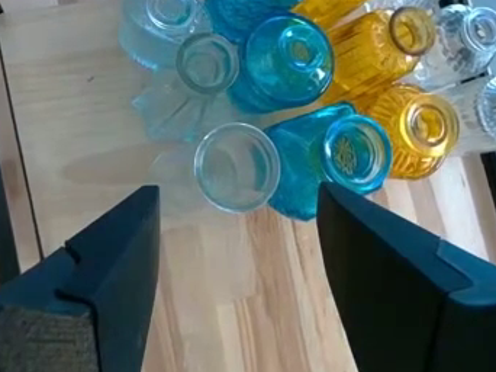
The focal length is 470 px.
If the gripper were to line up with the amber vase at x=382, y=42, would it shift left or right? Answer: For the amber vase at x=382, y=42, it's right.
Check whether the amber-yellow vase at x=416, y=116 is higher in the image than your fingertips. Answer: Yes.
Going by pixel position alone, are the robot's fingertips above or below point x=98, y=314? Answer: The robot's fingertips appear above point x=98, y=314 in the shot.
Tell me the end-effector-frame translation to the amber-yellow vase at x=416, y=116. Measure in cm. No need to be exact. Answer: You'd move 14 cm to the right, 6 cm down and 21 cm forward.
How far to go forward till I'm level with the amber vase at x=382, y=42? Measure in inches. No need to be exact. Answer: Close to 9 in.
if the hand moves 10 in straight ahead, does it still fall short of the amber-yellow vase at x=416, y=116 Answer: No
